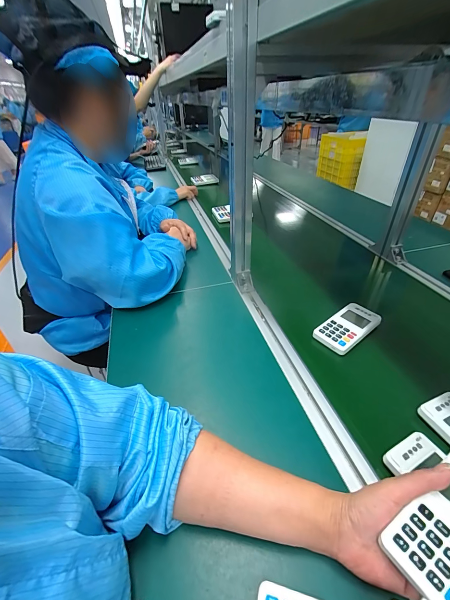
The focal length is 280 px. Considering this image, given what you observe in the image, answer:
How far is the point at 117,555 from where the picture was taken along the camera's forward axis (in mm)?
240

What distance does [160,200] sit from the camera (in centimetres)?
121.5

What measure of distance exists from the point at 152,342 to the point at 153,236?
0.324 m

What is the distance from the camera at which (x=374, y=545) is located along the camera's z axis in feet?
0.859

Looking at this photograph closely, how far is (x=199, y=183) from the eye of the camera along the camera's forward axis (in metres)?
1.665

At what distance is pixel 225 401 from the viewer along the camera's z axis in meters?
0.446

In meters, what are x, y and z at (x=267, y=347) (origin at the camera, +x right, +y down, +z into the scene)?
(0.081, 0.091, 0.526)

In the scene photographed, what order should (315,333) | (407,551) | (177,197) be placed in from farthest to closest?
(177,197) → (315,333) → (407,551)

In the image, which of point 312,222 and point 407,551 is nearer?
point 407,551

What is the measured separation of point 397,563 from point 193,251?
0.791 meters

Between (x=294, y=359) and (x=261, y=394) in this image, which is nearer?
(x=261, y=394)

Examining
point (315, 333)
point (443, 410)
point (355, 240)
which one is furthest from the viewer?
point (355, 240)

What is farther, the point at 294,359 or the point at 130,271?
the point at 130,271

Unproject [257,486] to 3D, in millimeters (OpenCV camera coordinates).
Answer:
(35, 199, 295)

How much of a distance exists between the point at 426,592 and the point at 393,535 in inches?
1.46

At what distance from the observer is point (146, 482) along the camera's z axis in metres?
0.276

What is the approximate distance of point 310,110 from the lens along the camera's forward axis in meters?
0.615

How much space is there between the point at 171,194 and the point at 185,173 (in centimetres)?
111.7

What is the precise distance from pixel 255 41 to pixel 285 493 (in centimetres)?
63.0

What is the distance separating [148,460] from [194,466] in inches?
1.99

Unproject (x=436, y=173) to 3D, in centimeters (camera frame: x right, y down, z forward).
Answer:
(148.1, -88.6, 193.2)

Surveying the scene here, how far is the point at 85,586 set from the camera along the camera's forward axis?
204mm

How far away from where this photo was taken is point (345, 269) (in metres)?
0.952
